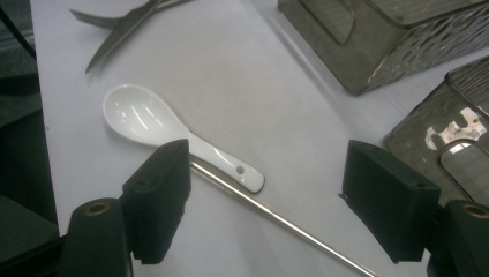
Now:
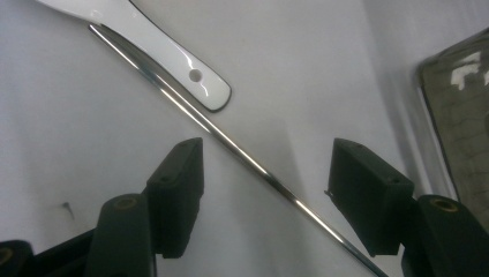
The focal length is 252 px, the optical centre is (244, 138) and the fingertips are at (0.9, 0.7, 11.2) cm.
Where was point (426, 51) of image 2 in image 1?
[383, 131]
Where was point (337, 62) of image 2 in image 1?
[329, 147]
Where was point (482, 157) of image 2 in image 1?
[452, 194]
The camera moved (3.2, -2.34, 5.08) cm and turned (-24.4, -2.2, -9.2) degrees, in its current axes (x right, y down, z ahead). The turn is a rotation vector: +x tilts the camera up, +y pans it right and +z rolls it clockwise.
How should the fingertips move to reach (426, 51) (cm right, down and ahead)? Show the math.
Match in image 1: (383, 131)
Lens distortion: small
Without the rotation = (383, 131) rotated by (24.4, 2.2, 9.2) degrees = (418, 42)
Parallax in y = 42 - 51 = -9 px, too small to triangulate
Estimated depth ≈ 14.6 cm
Right of the camera ≈ 10.7 cm
Down from the camera ≈ -5.1 cm
Offset = (right, down, depth) - fingertips = (10.7, -5.1, 14.6) - (0.9, 0.7, 11.2) = (9.8, -5.8, 3.4) cm
If I closed now, would that point be between the fingertips? no
